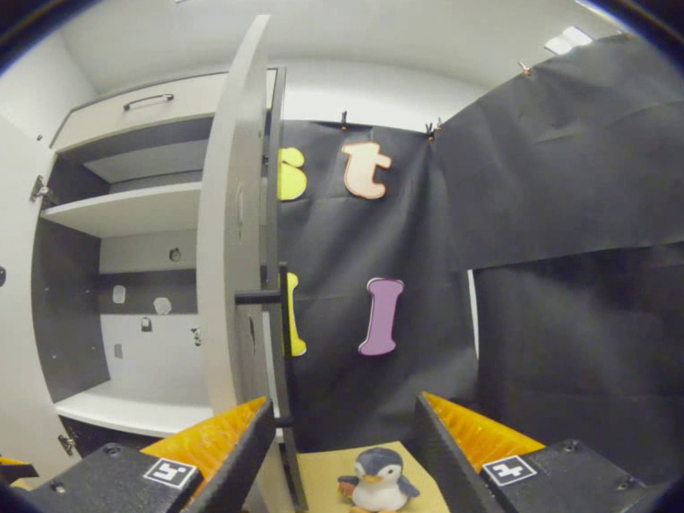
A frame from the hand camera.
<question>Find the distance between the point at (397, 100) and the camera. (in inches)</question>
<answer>49.9</answer>
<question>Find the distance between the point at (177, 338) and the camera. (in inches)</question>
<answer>22.3</answer>
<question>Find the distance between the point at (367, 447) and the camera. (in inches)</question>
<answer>29.8</answer>
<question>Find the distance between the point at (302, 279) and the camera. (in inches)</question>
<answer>36.9</answer>
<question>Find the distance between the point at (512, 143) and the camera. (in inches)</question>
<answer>26.8</answer>
